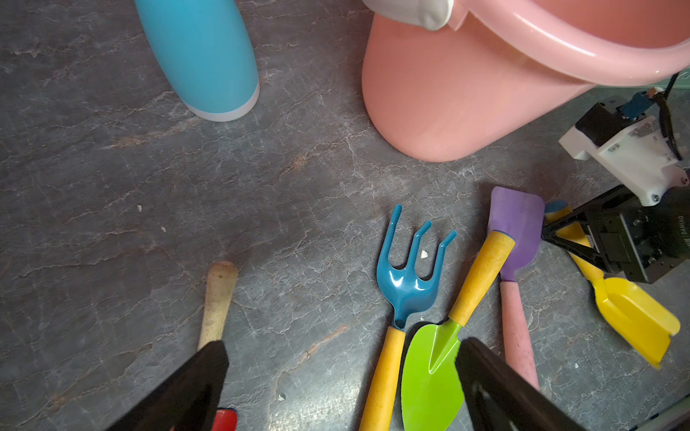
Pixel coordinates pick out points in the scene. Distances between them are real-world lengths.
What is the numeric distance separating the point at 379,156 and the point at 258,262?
17.3 cm

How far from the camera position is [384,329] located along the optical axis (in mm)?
249

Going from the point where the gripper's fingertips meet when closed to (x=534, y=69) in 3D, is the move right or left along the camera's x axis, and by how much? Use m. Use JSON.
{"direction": "right", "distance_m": 0.101}

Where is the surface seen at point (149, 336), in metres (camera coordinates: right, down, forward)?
(-0.167, 0.099, 0.210)

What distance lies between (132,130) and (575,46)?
1.114 ft

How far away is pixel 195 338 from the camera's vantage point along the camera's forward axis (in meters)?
0.216

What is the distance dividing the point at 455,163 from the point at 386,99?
5.26 inches

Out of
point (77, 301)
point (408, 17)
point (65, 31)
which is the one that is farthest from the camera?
point (65, 31)

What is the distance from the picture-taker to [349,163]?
27.7 centimetres

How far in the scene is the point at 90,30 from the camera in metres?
0.253

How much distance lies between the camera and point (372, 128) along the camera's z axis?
0.957 ft

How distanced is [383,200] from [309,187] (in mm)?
84

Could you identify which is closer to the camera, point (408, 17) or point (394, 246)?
point (408, 17)

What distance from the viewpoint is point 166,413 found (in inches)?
2.51

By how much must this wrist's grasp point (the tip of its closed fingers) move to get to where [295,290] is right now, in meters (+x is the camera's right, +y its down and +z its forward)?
(-0.047, 0.020, 0.144)

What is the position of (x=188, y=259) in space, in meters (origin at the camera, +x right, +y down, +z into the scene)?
(-0.145, 0.040, 0.228)

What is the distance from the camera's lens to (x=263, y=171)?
0.843ft

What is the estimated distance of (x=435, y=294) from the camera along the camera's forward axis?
257mm

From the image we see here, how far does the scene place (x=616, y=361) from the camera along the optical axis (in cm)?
29.1

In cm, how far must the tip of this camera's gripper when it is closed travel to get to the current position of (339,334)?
15.7

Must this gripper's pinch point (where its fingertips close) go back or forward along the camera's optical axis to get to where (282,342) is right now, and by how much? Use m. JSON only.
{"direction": "forward", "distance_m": 0.133}

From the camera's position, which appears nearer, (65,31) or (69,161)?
(69,161)

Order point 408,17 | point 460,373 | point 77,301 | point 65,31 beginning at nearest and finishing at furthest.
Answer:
point 460,373 < point 408,17 < point 77,301 < point 65,31

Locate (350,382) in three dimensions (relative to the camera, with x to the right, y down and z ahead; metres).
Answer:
(0.008, 0.152, 0.233)

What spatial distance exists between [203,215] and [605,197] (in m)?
0.390

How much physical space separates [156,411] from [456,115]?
0.710 ft

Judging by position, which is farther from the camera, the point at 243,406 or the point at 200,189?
the point at 200,189
